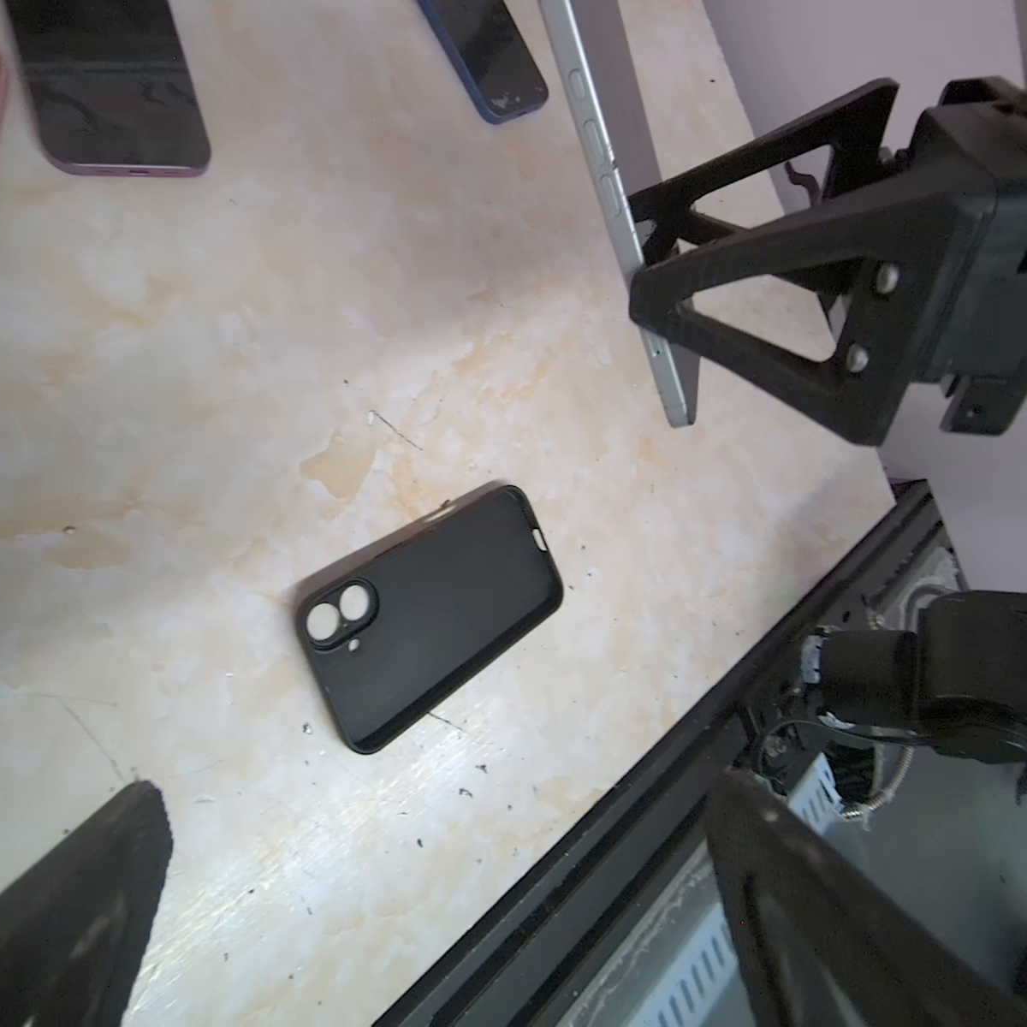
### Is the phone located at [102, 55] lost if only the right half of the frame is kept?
yes

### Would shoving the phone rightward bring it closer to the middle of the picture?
yes

